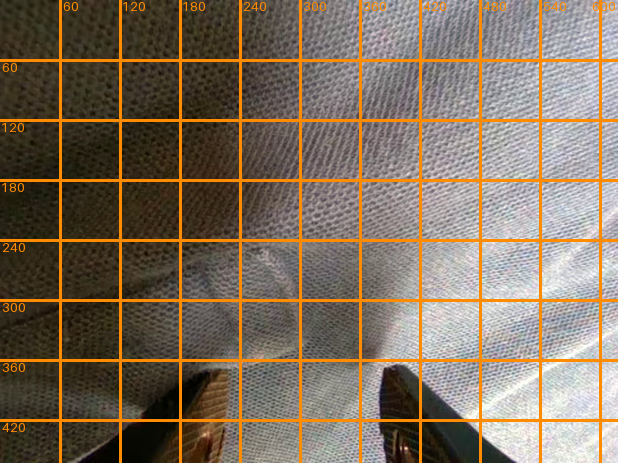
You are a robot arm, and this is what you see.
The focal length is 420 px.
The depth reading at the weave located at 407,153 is 8.6cm.
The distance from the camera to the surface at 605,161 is 10.3cm.
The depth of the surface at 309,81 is 7.4cm.
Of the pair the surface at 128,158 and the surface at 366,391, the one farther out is the surface at 366,391.
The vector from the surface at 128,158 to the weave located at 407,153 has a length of 5.3cm.
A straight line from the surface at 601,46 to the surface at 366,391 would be 9.8cm long.
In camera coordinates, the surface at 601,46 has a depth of 8.8cm.
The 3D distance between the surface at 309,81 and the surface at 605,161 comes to 7.9cm.
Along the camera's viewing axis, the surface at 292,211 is 8.4cm out.
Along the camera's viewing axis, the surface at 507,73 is 8.5cm out.
